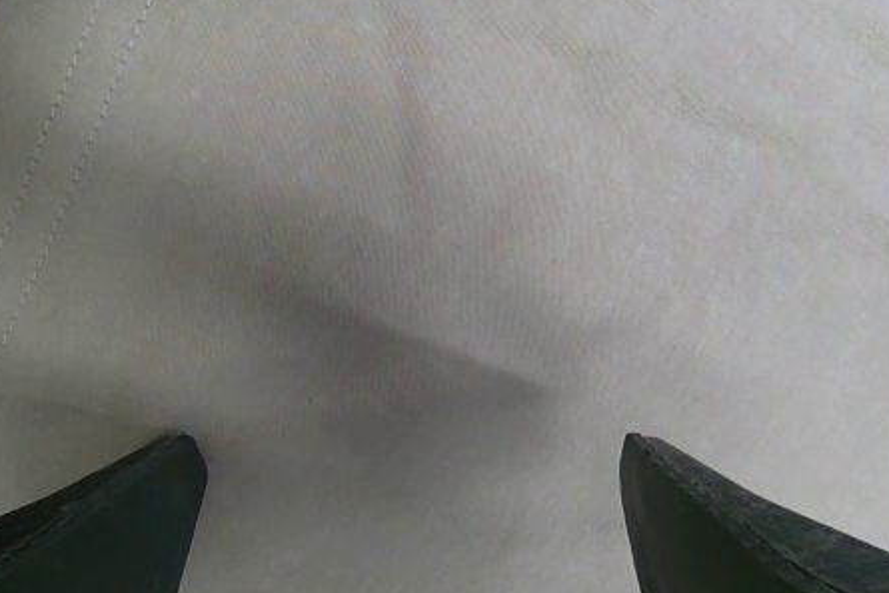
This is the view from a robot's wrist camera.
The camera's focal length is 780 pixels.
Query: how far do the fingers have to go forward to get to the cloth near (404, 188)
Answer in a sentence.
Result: The forward offset of the cloth near (404, 188) from the gripper's fingertips along the tool axis is 4.2 cm.
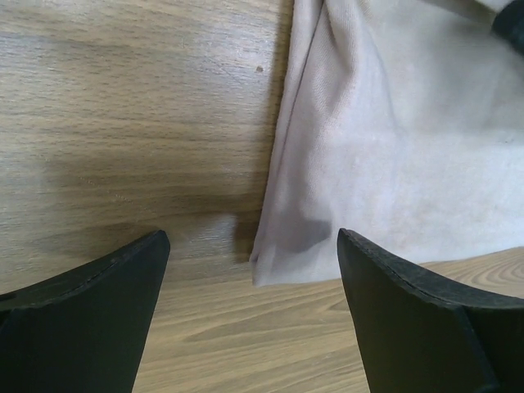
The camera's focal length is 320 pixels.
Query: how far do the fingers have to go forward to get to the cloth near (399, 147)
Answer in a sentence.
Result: The forward offset of the cloth near (399, 147) from the gripper's fingertips along the tool axis is 5.3 cm.
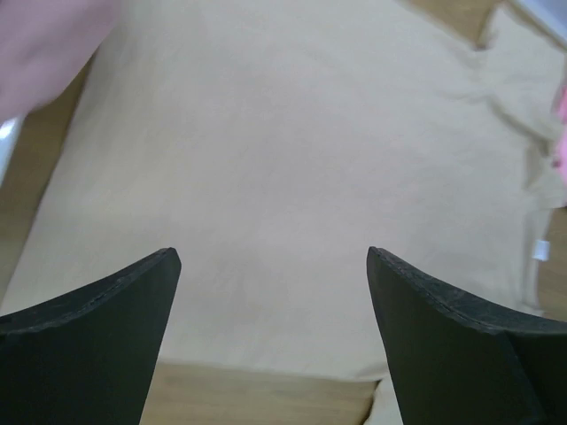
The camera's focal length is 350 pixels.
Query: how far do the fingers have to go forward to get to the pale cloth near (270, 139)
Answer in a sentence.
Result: The forward offset of the pale cloth near (270, 139) from the gripper's fingertips along the tool axis is 19.9 cm.
